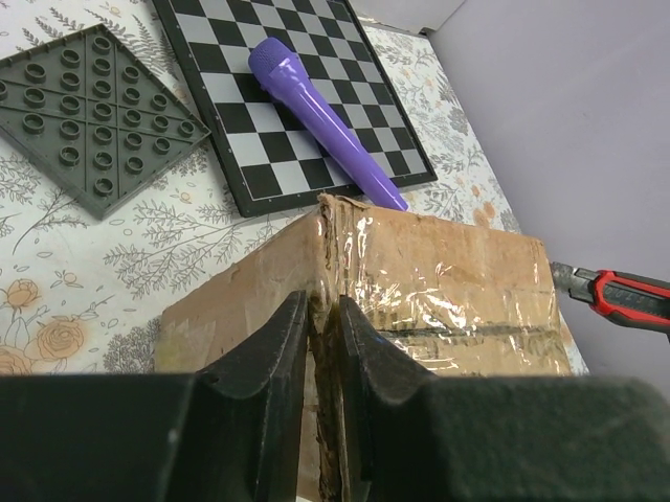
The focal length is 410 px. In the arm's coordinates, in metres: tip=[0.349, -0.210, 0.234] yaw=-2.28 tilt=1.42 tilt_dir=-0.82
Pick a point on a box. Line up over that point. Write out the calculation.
Box: pixel (450, 282)
Spot straight below the gripper: (323, 304)
Error right in the image ≈ 0.064 m
Error up in the image ≈ 0.023 m
Image right, in the arm's axes = (cos(yaw), sin(yaw)) = (cos(-2.28), sin(-2.28)) = (-0.651, -0.759)
Image up, in the arm's axes = (-sin(yaw), cos(yaw)) = (0.759, -0.651)
Move = error right × image right + error up × image up = 0.064 × (-0.651, -0.759) + 0.023 × (0.759, -0.651) = (-0.024, -0.064) m
Target = tip + move = (0.349, -0.210) + (-0.024, -0.064) = (0.325, -0.274) m
Length of the move = √((-0.024)² + (-0.064)²) = 0.068 m
Lined up already (within 0.02 m)? 0.068 ≥ 0.02, so no
